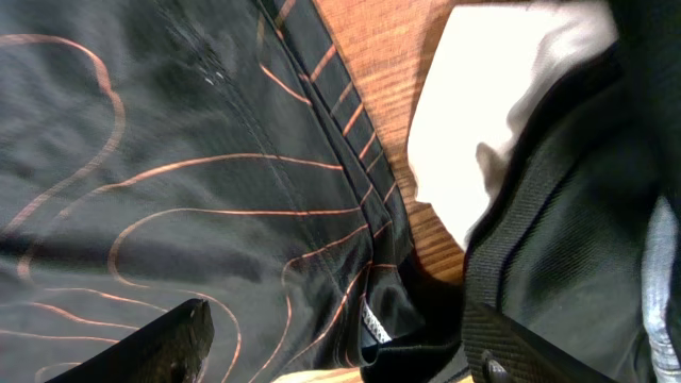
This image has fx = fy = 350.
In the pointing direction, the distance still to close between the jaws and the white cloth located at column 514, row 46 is 2.4 centimeters.
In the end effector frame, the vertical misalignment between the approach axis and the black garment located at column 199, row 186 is 2.8 centimeters up.
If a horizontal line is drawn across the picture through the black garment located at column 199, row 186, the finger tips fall below it.
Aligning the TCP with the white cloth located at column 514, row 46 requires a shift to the right.
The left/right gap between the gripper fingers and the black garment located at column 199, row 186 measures 4.2 centimeters to the left.
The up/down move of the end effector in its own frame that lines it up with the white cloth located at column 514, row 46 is 6.8 centimeters up.
